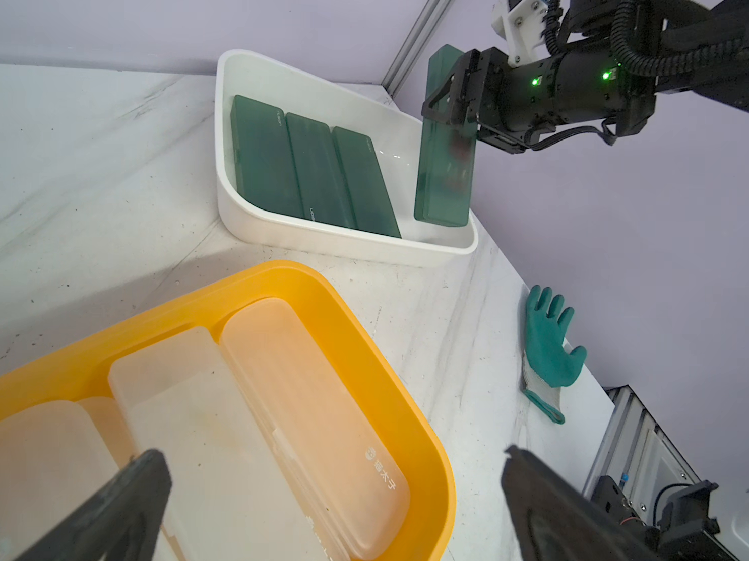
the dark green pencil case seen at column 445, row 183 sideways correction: 5 inches right
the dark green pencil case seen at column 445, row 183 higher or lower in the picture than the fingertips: higher
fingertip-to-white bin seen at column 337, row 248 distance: 12 inches
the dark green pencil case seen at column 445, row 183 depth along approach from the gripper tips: 14 inches
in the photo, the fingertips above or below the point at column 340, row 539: above
